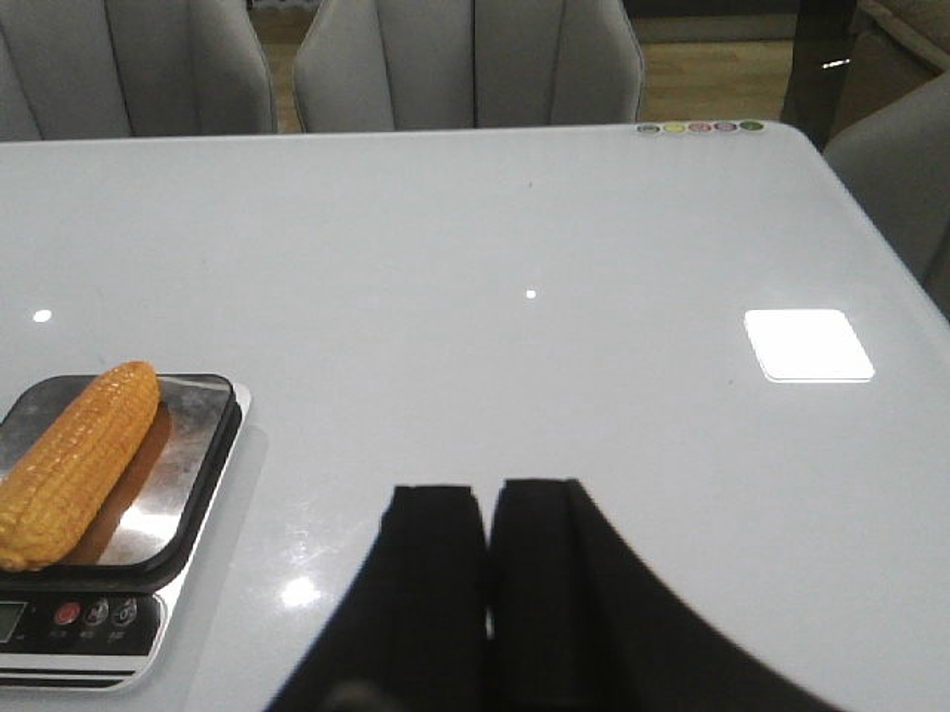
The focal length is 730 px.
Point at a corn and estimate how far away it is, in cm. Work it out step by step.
Position in the image: (54, 490)
Edge pixels: (37, 441), (110, 489)
Size in pixels = sqrt((110 - 37)**2 + (489 - 441)**2) = 87 px
Physical size ~ 4.4 cm
Distance = focal length * physical size / size in pixels = 730 * 4.4 / 87 = 36.9 cm
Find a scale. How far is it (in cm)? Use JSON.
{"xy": [83, 622], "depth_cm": 36.0}
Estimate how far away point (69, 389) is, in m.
0.468
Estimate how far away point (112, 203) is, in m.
0.732
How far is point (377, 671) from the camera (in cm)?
7.2
